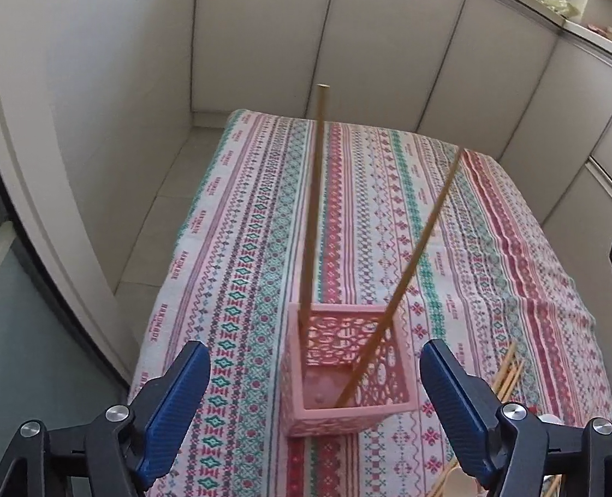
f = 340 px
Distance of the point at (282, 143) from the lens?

About 21.5 in

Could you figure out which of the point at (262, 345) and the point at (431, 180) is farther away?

The point at (431, 180)

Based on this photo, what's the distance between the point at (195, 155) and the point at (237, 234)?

About 29.6 in

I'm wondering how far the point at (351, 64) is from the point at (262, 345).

About 37.9 in

